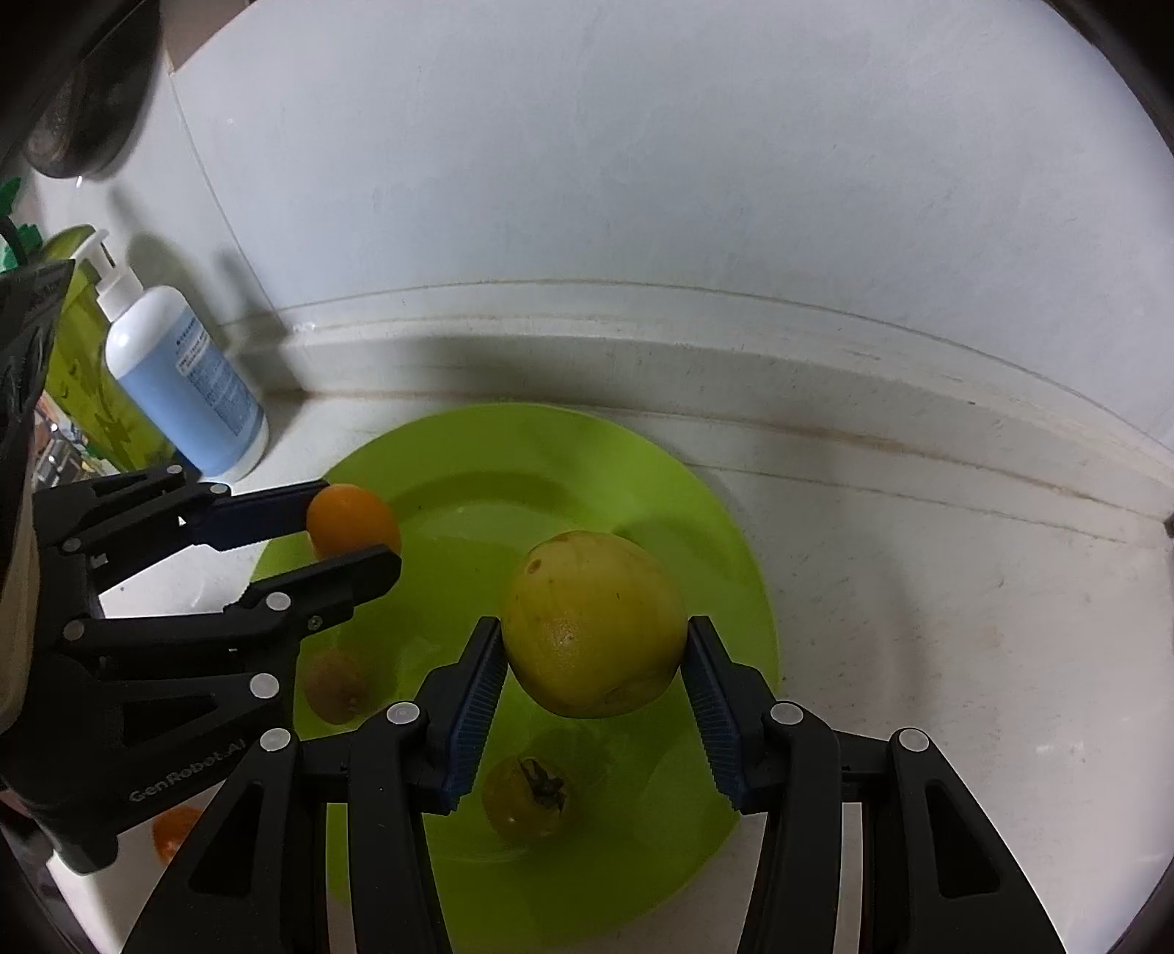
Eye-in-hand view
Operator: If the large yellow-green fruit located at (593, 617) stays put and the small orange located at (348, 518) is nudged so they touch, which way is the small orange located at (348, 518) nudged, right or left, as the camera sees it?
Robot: right
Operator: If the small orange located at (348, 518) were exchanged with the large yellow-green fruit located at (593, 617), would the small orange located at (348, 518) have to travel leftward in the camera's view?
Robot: no
